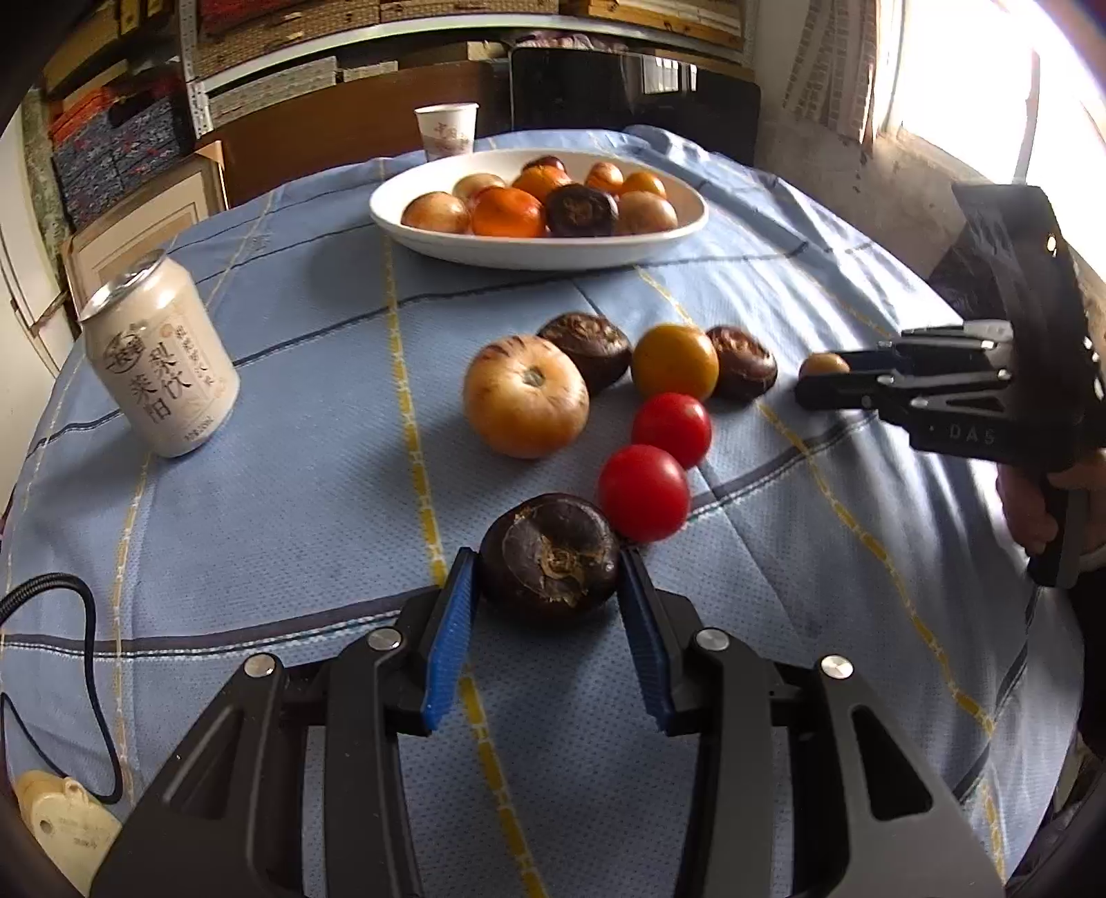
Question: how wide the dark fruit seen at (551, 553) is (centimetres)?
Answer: It measures about 3.8 cm.

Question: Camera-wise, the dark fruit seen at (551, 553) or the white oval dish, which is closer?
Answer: Closer: the dark fruit

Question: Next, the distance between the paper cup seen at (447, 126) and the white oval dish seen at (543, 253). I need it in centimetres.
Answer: Roughly 31.8 cm in a straight line.

